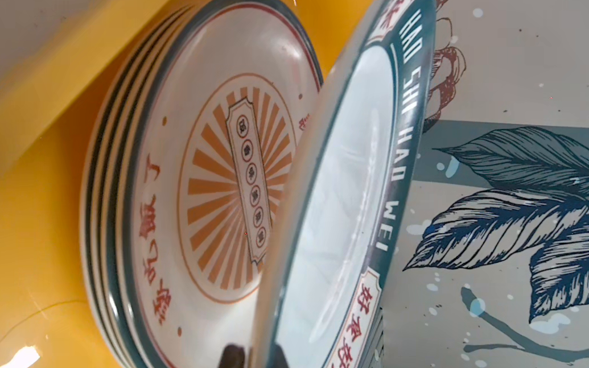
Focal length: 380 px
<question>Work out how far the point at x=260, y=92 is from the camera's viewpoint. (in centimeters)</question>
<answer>about 19.5 cm</answer>
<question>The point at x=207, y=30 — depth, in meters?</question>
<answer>about 0.143 m</answer>
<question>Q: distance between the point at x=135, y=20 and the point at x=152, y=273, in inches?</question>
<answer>about 3.7 in</answer>
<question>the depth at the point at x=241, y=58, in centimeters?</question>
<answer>about 17.1 cm</answer>
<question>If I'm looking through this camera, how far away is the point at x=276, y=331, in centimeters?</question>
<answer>about 8.1 cm</answer>
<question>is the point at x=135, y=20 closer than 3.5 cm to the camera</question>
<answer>no</answer>
